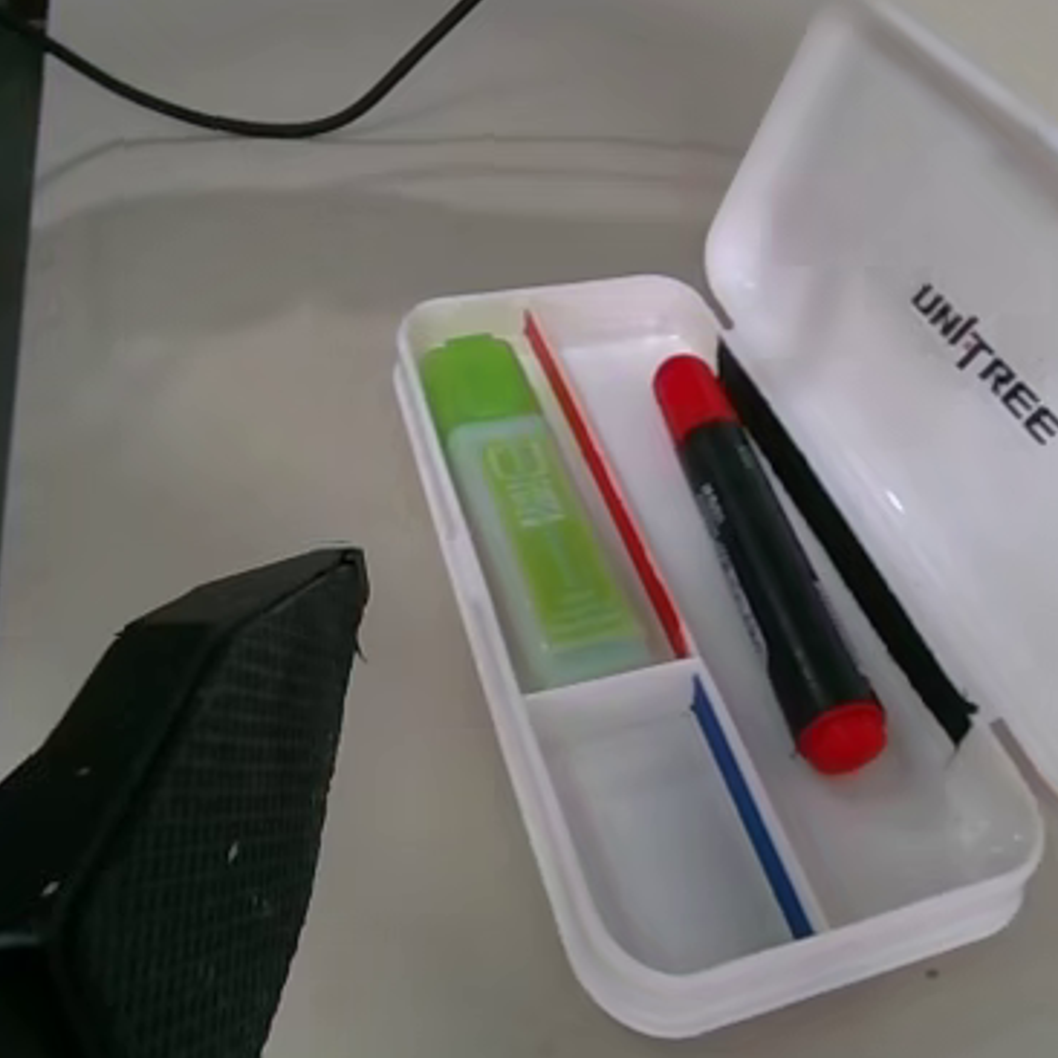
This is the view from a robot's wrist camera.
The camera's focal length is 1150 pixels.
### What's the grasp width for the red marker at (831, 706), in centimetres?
Roughly 1.7cm

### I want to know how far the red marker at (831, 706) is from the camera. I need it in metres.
Roughly 0.220m

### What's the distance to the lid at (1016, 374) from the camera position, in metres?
Roughly 0.229m

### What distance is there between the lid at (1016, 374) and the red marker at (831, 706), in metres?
Roughly 0.076m

